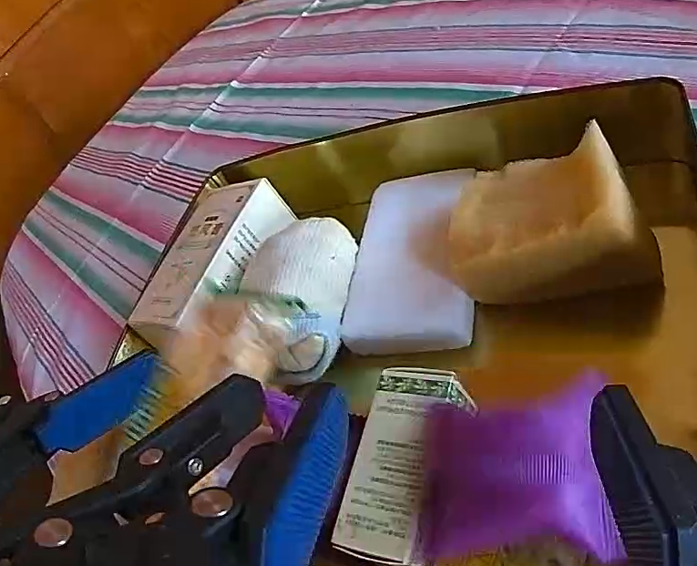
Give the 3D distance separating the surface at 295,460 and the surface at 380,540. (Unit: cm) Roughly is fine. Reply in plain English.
The distance from the surface at 295,460 to the surface at 380,540 is 10 centimeters.
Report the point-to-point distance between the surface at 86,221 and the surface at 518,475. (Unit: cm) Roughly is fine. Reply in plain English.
The Euclidean distance from the surface at 86,221 to the surface at 518,475 measures 51 centimeters.
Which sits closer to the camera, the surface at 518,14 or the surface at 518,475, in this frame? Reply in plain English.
Comparing how far the surface at 518,14 and the surface at 518,475 are from the camera, the nearer is the surface at 518,475.
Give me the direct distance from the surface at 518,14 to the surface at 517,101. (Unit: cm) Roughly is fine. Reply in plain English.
Measured in 3D, the distance from the surface at 518,14 to the surface at 517,101 is 18 centimeters.
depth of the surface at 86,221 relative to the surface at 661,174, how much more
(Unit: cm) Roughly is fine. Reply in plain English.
Along the optical axis, the surface at 86,221 is offset behind the surface at 661,174 by 30 centimeters.
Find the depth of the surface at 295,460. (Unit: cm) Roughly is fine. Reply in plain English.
Seen from the camera, the surface at 295,460 lies at a depth of 10 centimeters.
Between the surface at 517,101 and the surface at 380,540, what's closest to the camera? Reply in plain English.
Between the surface at 517,101 and the surface at 380,540, the one closer to the camera is the surface at 380,540.
